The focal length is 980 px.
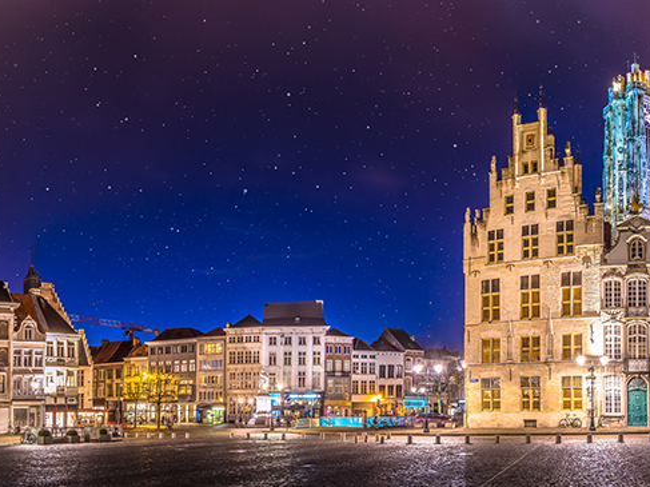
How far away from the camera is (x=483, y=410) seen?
220 feet

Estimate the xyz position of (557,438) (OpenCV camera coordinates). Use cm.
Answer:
(987, 830, 4230)

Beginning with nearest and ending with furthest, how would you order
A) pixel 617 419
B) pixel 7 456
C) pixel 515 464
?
pixel 515 464, pixel 7 456, pixel 617 419

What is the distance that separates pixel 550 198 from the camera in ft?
214

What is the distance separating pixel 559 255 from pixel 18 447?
36.1m

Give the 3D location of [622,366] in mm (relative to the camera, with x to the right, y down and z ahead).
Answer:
(18171, 7511, 60973)

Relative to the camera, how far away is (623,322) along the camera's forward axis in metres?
61.7

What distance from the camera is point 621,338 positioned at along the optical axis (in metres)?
61.8

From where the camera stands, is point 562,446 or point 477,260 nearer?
point 562,446

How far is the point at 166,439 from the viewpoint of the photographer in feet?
190

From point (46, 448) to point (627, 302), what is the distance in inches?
1438

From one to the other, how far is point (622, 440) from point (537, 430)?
15.4m

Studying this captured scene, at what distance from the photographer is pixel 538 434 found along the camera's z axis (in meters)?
52.4

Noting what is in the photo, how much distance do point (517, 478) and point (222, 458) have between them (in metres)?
13.4

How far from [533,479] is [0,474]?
48.7 ft

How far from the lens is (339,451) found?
3868 centimetres

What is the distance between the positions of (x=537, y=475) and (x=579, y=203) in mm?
40425

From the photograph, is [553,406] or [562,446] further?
[553,406]

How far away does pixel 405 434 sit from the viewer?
181ft

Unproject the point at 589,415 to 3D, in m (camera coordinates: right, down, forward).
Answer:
(16.29, 10.64, 61.46)

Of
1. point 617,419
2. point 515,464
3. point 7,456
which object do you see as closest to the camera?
point 515,464

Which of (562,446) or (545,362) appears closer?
(562,446)

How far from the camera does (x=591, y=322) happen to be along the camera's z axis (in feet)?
205
